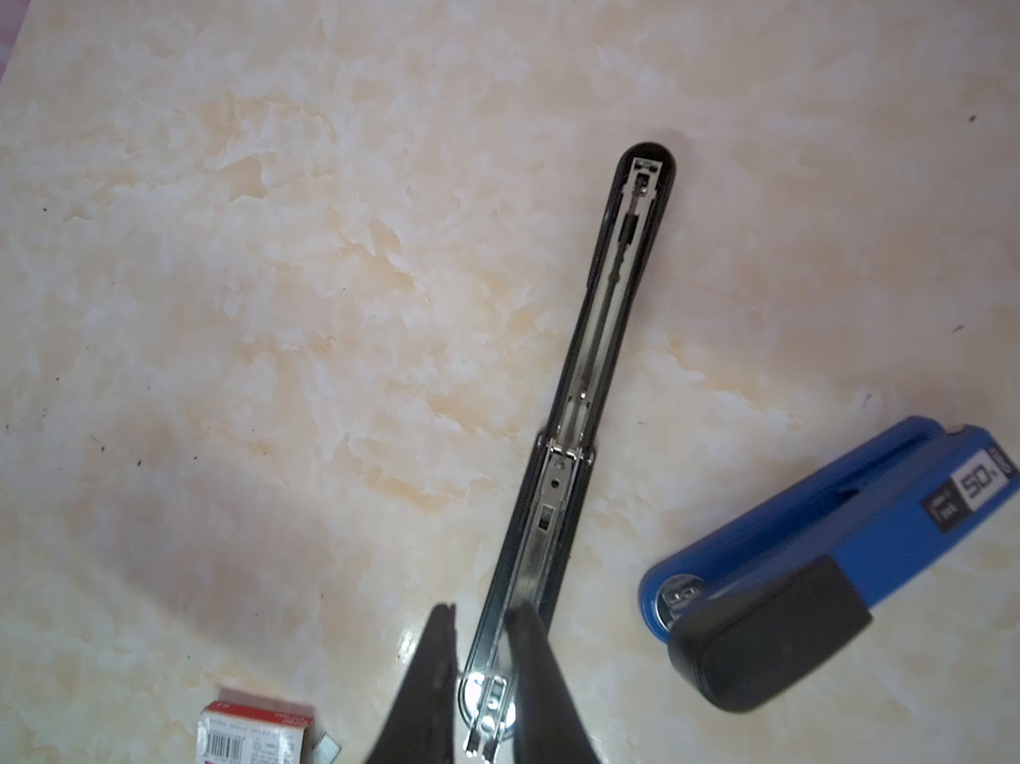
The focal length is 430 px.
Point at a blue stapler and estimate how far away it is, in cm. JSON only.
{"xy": [755, 601], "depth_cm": 15.4}
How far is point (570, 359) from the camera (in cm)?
21.0
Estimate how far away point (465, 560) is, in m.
0.239
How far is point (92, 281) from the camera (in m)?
0.316
